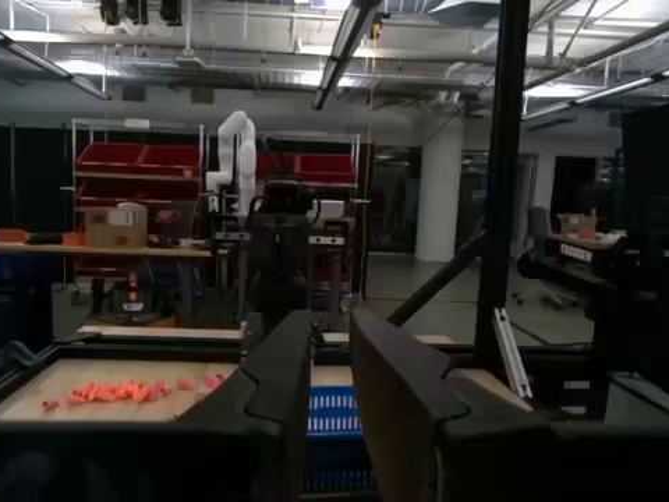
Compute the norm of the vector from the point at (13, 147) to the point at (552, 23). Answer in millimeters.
Approximately 4898 mm

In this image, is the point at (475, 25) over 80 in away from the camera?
Yes

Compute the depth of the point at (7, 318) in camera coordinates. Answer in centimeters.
Approximately 242.5 cm

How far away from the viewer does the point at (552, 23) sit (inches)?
Approximately 142.3 in

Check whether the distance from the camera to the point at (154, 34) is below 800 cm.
Yes

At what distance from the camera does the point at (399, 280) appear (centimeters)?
Approximately 486.5 cm

